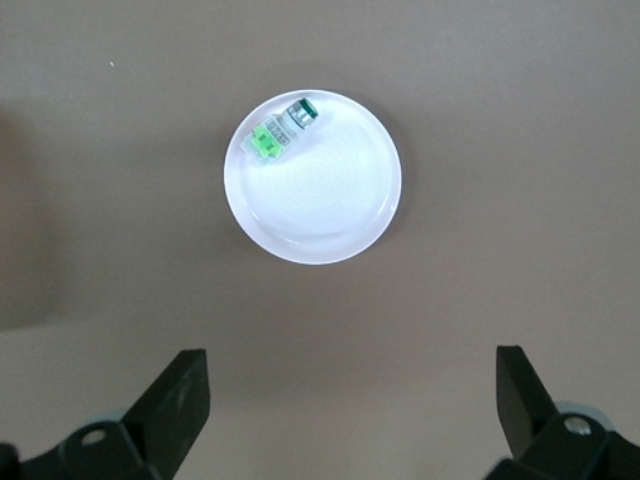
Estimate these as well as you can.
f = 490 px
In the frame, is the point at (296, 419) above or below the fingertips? below
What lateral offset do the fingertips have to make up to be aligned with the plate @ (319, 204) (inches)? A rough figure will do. left by 2 inches
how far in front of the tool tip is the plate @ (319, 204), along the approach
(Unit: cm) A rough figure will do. about 36 centimetres
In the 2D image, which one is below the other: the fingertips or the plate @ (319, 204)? the fingertips
